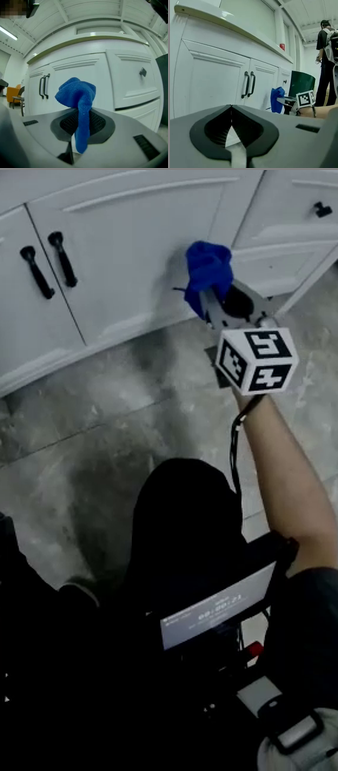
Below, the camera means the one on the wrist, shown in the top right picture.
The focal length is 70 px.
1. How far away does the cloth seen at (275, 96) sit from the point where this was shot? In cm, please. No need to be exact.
Roughly 44 centimetres.
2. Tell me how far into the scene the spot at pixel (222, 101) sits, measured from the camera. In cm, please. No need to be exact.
Roughly 27 centimetres.
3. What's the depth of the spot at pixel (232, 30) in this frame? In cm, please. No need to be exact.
Roughly 23 centimetres.
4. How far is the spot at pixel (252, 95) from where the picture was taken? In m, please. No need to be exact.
Roughly 0.39 metres.
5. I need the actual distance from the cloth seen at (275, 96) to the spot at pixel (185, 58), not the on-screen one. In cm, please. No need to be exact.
Roughly 46 centimetres.
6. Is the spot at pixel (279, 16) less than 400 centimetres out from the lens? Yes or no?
Yes.
